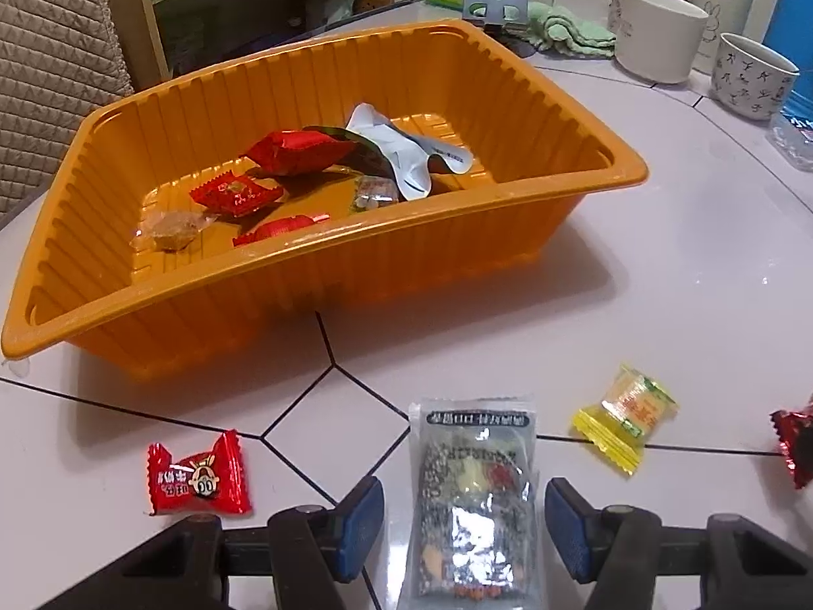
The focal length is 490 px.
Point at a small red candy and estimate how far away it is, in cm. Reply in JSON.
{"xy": [205, 481], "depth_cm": 15.9}
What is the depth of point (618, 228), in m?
0.270
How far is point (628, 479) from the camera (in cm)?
18.7
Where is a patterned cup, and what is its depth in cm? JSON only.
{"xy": [754, 76], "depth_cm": 33.8}
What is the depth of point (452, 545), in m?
0.141
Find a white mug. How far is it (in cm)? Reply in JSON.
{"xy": [659, 32], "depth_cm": 35.0}
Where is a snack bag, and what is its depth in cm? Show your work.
Position in the image: (472, 547)
Edge pixels: (414, 509), (535, 509)
Size in pixels = 535 - 414 = 121 px
Real size: about 3.7 cm
Distance = focal length * real size / size in pixels = 490 * 3.7 / 121 = 15.0 cm
